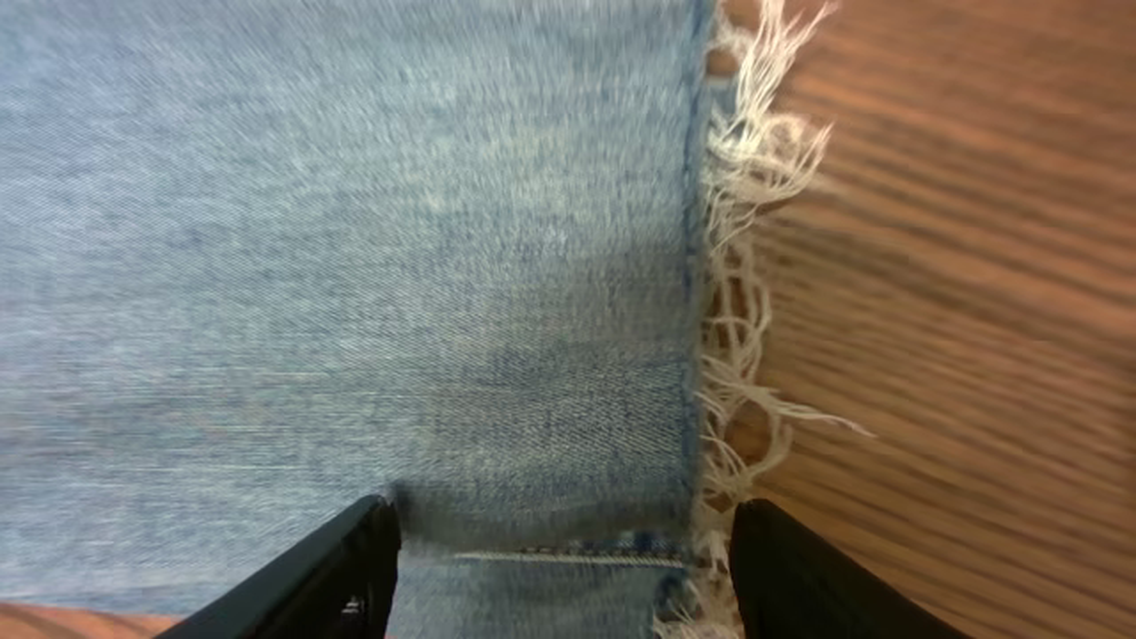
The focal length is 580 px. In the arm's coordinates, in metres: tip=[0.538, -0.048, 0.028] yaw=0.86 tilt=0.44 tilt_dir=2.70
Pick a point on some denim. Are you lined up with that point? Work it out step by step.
Denim: at (352, 240)
Going straight down, the gripper lands at: (577, 483)
Offset right in the picture ≈ -0.050 m
Offset up in the picture ≈ 0.051 m
Picture right, in the arm's axes = (cos(yaw), sin(yaw)) = (cos(0.86), sin(0.86)) = (0.652, 0.758)
Picture up, in the arm's axes = (-sin(yaw), cos(yaw)) = (-0.758, 0.652)
Move = offset right × picture right + offset up × picture up = -0.050 × (0.652, 0.758) + 0.051 × (-0.758, 0.652) = (-0.071, -0.005) m
Target = tip + move = (0.538, -0.048) + (-0.071, -0.005) = (0.467, -0.053) m
Length of the move = √((-0.071)² + (-0.005)²) = 0.071 m
Lined up (within 0.02 m)? 0.071 ≥ 0.02, so no
